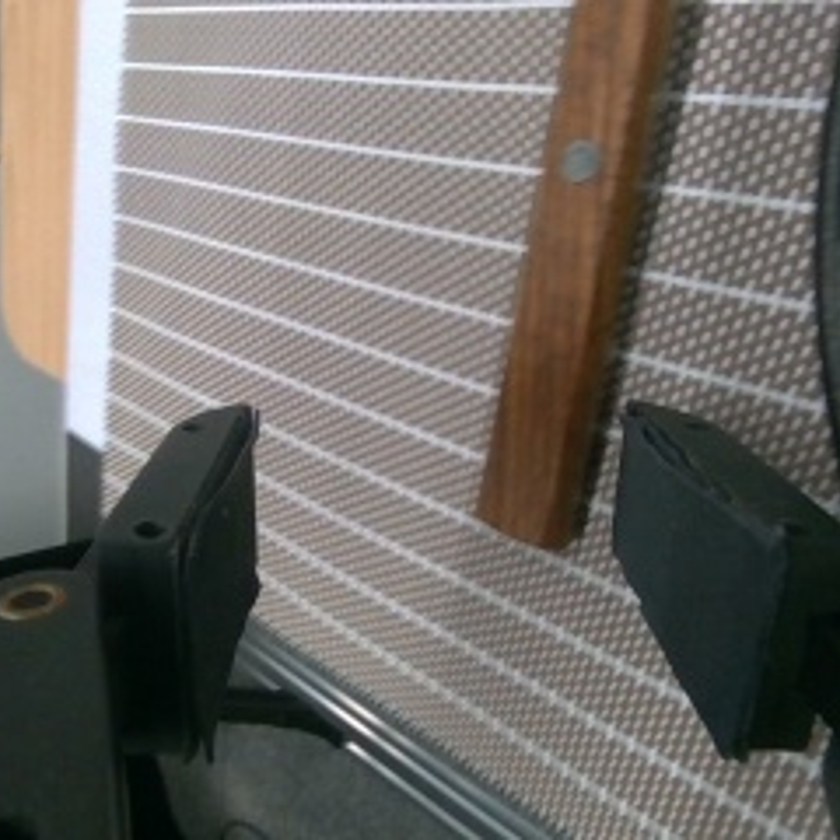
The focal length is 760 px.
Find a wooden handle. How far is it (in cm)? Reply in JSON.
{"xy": [586, 218], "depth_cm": 10.9}
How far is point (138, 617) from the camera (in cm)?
7.1
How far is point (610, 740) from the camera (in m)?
0.13
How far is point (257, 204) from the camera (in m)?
0.17
